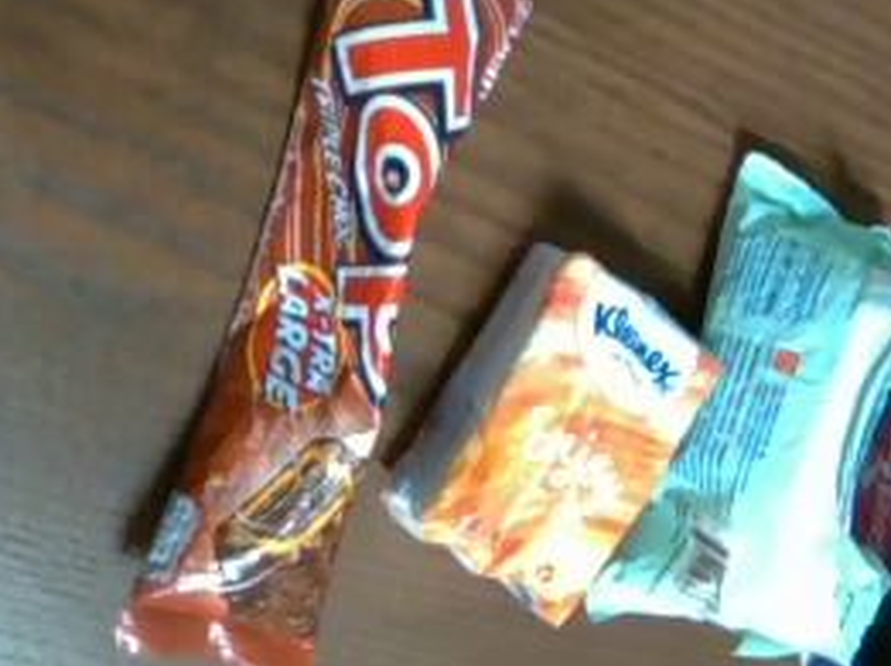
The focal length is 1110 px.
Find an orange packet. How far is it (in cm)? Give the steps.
Location: (537, 459)
Opposite edges: (468, 568), (639, 296)
Apparent size = sqrt((639 - 468)^2 + (568 - 296)^2) = 321 px
Physical size: about 7.2 cm
Depth = focal length * physical size / apparent size = 1110 * 7.2 / 321 = 24.9 cm
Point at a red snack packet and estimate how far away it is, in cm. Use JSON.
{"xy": [425, 15], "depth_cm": 22.7}
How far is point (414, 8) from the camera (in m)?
0.227
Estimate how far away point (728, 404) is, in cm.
26.4
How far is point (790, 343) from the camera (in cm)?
25.7
